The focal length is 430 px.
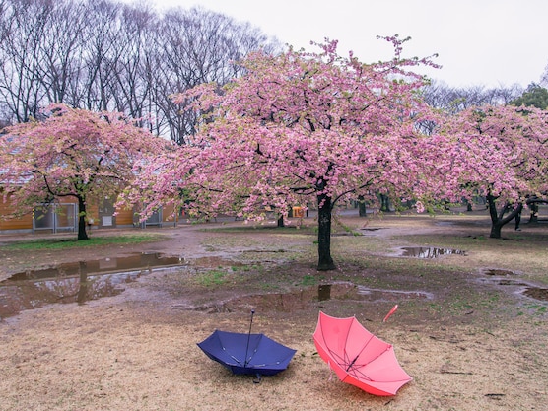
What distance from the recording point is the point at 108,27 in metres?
30.9

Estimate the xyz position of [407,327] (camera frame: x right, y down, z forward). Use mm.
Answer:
(2155, 1975, 7004)

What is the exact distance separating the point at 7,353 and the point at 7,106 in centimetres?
3433

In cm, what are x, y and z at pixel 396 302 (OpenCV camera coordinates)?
(246, 194, 870)

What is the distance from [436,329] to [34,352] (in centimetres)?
597

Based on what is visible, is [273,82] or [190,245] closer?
[273,82]

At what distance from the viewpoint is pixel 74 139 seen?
1768cm

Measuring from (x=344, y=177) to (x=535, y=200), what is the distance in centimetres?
1298

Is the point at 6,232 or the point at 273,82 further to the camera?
the point at 6,232

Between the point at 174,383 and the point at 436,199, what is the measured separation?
25.9ft

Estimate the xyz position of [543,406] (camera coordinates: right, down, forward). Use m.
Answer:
(2.68, 2.00, 4.36)

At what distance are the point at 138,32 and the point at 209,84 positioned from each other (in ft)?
79.3

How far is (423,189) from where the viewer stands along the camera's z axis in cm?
978

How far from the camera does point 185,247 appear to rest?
699 inches

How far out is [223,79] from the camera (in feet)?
113

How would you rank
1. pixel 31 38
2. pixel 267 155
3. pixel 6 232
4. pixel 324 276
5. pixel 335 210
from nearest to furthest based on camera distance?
1. pixel 267 155
2. pixel 324 276
3. pixel 335 210
4. pixel 6 232
5. pixel 31 38

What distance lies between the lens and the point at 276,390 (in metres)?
4.68

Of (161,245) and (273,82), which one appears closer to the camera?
(273,82)

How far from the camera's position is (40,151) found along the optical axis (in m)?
16.4

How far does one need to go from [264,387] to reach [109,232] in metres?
22.5

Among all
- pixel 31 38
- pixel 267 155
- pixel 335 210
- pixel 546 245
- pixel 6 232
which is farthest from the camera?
pixel 31 38

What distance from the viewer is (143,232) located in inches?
993

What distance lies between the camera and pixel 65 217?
82.6ft
